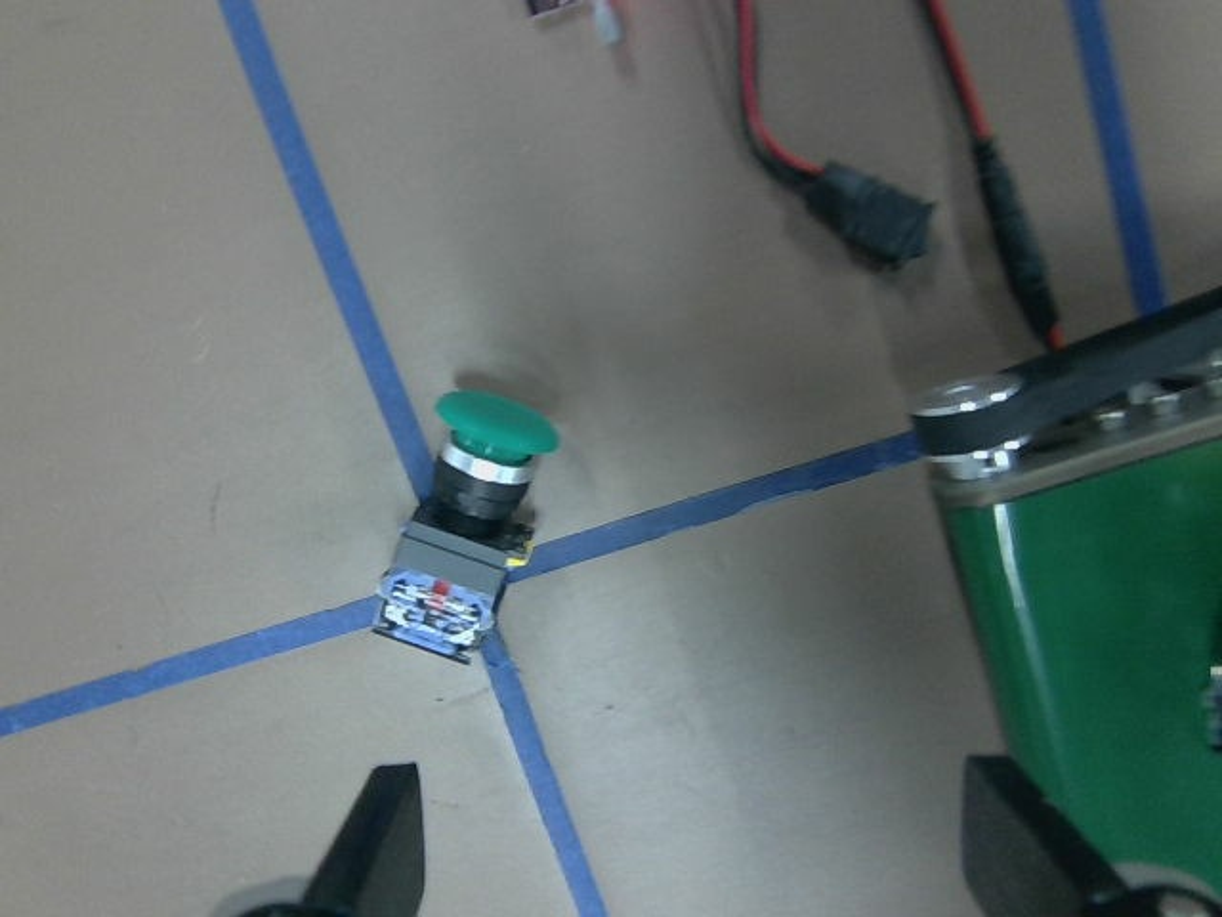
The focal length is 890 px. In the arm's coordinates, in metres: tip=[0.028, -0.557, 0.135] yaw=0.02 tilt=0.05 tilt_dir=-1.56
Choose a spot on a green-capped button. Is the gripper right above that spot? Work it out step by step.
Green-capped button: pixel (493, 428)
Where the gripper would land: (655, 561)
Error right in the image ≈ -0.048 m
Error up in the image ≈ 0.051 m
Image right, in the arm's axes = (cos(yaw), sin(yaw)) = (cos(0.02), sin(0.02)) = (1.000, 0.020)
Image up, in the arm's axes = (-sin(yaw), cos(yaw)) = (-0.020, 1.000)
Move = error right × image right + error up × image up = -0.048 × (1.000, 0.020) + 0.051 × (-0.020, 1.000) = (-0.049, 0.050) m
Target = tip + move = (0.028, -0.557) + (-0.049, 0.050) = (-0.021, -0.507) m
Length of the move = √((-0.049)² + 0.050²) = 0.070 m
Lined up (within 0.02 m)? 0.070 ≥ 0.02, so no
